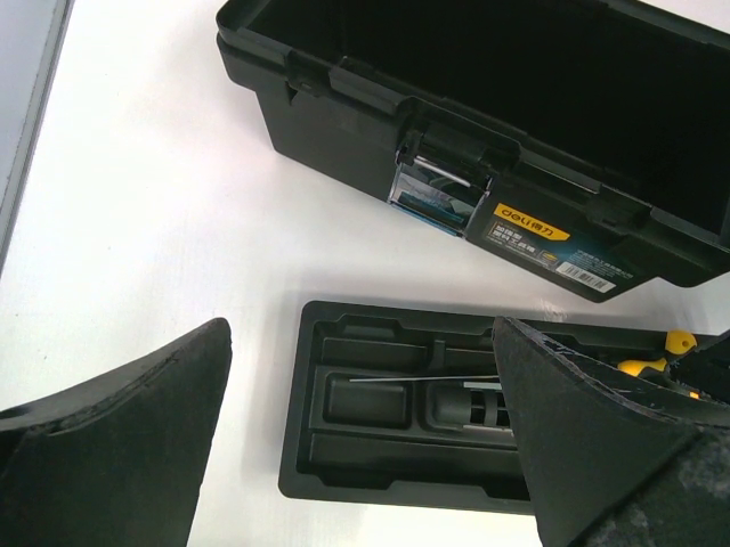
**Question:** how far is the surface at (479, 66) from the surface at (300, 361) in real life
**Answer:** 11.7 inches

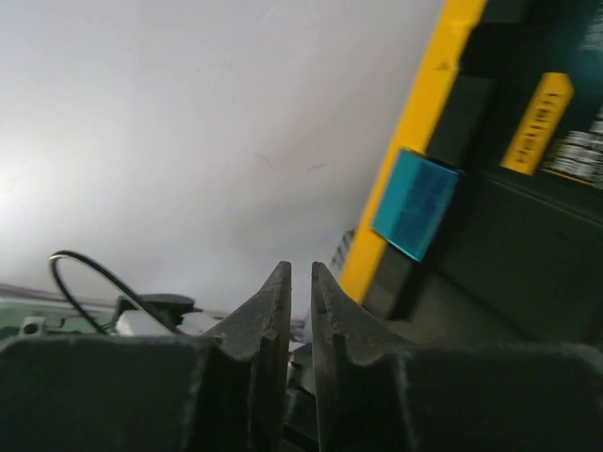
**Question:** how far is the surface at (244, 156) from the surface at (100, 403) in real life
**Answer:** 24.7 inches

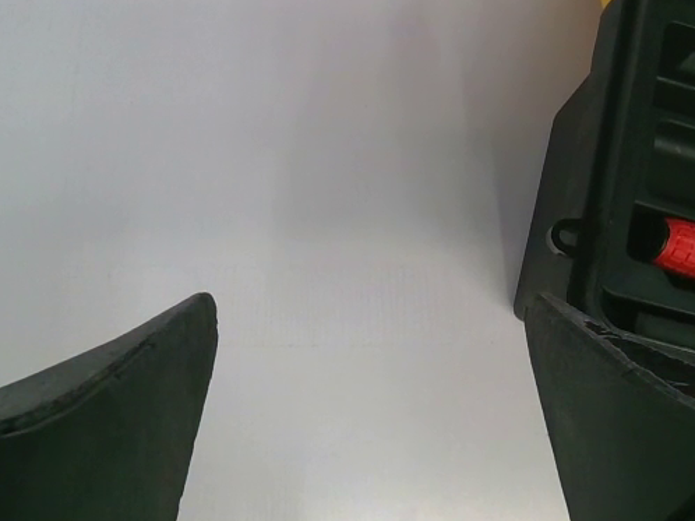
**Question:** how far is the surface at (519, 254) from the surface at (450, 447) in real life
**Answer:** 4.9 inches

